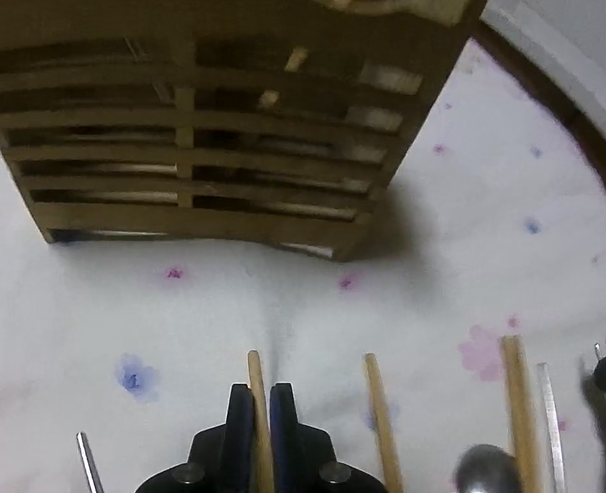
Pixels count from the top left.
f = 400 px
Depth check: which is nearer the camera, the wooden chopstick @ column 254, row 364 or the flat metal handle @ column 553, row 416?
1. the flat metal handle
2. the wooden chopstick
Answer:
2
What depth would a depth sensor at the camera report for the spot at column 479, row 457?
1. 15.6 cm
2. 4.2 cm
3. 30.0 cm
4. 8.1 cm
Answer:
1
Determine whether the spot at column 322, row 269 is positioned farther from the camera than the spot at column 218, row 149.
1. No
2. Yes
Answer:
2
Depth of the spot at column 492, row 147 from the viewer?
1. 50.2 cm
2. 81.8 cm
3. 30.7 cm
4. 133.5 cm
Answer:
3
From where this photo was taken, how far away is the spot at column 1, row 452?
1. 11.4 cm
2. 5.8 cm
3. 2.9 cm
4. 22.4 cm
Answer:
1
Depth of the spot at column 177, row 359 from the viewer?
1. 7.8 cm
2. 15.6 cm
3. 3.9 cm
4. 2.0 cm
Answer:
2
